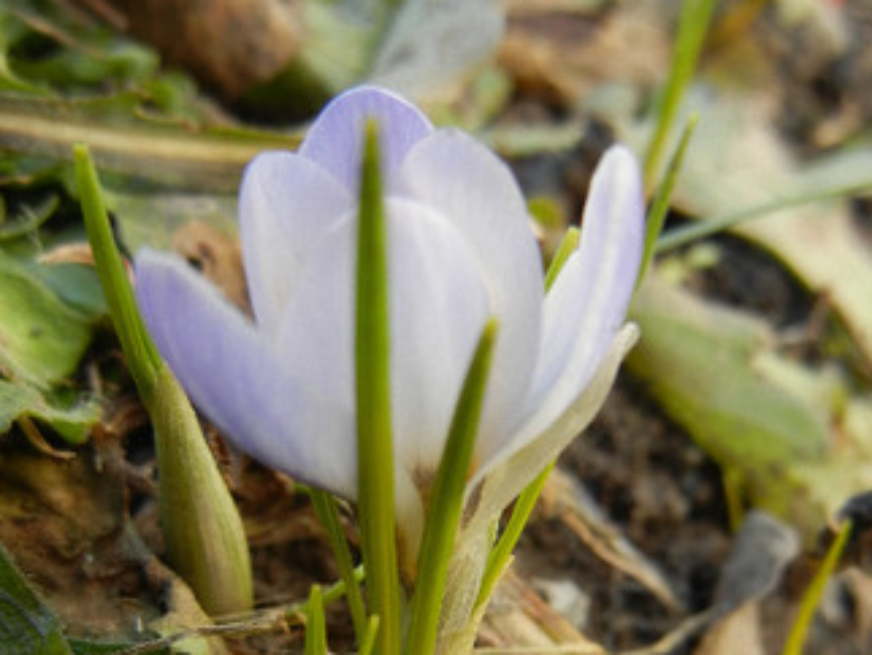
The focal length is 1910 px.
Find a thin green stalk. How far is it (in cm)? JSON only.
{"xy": [377, 423], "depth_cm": 14.9}
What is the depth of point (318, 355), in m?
0.15
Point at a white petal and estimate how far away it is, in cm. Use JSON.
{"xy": [491, 255], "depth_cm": 15.6}
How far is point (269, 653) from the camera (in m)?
0.19
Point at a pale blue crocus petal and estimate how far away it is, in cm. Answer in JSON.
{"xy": [580, 323], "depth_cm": 15.5}
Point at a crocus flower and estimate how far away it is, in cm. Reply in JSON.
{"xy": [423, 304], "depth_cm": 15.1}
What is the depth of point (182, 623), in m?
0.18
